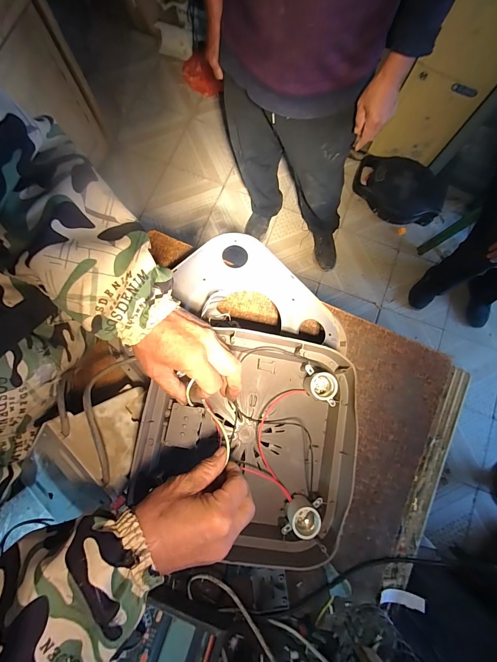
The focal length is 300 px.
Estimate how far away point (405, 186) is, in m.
1.314
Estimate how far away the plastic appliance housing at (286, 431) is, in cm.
39.7
